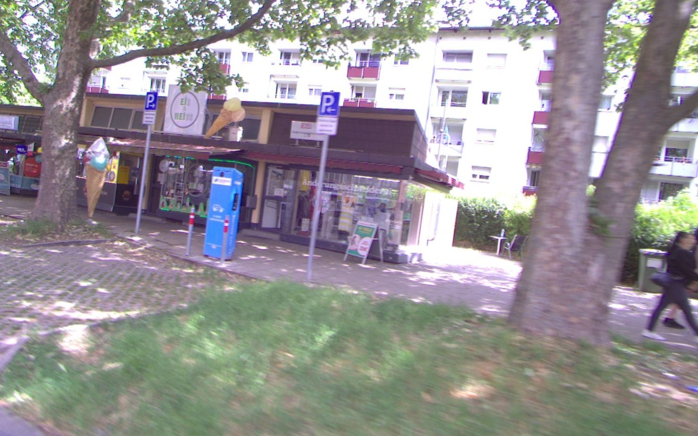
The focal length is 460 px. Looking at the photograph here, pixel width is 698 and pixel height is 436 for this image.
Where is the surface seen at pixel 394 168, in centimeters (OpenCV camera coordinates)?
(114, -122, 1168)

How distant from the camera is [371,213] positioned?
1302cm

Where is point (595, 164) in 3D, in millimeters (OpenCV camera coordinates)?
(2378, -506, 4612)

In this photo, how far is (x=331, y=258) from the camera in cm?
1109

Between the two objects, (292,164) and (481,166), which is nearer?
(292,164)

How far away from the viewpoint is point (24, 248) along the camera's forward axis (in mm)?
8109

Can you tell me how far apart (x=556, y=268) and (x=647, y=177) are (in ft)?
4.36

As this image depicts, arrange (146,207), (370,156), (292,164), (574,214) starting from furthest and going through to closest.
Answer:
(146,207)
(292,164)
(370,156)
(574,214)

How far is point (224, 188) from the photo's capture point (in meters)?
9.08

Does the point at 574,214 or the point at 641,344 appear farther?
the point at 641,344

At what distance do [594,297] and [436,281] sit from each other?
549cm

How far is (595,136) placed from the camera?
455cm

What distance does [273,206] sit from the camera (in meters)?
15.0

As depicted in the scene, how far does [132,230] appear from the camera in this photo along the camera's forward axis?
1113 cm

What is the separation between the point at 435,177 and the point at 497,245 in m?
9.85

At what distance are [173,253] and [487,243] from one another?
15554 millimetres

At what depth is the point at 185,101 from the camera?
1403 centimetres

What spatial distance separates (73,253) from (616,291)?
8573 mm

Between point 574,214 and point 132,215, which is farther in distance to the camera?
point 132,215

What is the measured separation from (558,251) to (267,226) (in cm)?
1129

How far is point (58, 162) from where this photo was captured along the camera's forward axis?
968 centimetres

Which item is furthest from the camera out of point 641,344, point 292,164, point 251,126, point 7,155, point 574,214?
point 7,155

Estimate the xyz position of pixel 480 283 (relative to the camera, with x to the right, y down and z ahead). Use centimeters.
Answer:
(287, 138, 1030)
